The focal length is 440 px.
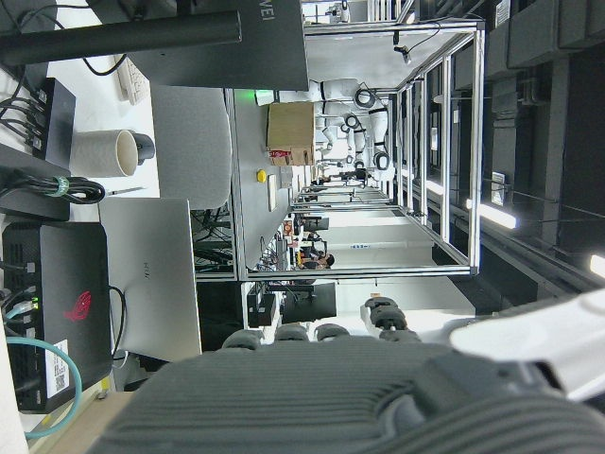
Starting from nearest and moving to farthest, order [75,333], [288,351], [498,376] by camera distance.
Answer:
[498,376], [288,351], [75,333]

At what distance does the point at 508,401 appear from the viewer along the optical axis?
7.3 cm

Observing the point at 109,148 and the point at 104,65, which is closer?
the point at 109,148

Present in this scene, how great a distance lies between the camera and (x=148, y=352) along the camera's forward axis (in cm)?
91.5

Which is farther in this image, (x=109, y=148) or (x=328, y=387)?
(x=109, y=148)

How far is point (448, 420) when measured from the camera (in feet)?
0.234

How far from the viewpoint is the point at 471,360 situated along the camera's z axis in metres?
0.090

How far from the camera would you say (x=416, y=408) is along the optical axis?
0.086 meters

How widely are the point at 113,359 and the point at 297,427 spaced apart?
925 millimetres

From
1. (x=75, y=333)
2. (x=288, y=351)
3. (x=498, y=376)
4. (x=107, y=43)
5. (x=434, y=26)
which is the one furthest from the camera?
(x=434, y=26)

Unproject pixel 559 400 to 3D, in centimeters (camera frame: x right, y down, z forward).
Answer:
(4.4, 3.0, 7.6)

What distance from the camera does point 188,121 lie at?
118.9 centimetres

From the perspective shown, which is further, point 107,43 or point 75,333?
point 75,333

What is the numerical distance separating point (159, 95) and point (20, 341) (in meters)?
0.784

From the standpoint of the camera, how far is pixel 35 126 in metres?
0.702

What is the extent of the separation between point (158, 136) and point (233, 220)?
2.955 feet

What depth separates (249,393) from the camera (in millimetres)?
95

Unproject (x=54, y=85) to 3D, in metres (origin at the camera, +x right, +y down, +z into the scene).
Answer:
(-0.418, -0.242, 0.732)

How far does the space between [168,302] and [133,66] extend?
1.691 feet

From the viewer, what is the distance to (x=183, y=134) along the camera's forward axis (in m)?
1.201

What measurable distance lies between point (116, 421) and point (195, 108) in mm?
1176

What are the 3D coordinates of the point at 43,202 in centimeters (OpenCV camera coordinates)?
(-41.4, -4.4, 69.7)

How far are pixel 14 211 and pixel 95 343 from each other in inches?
10.18
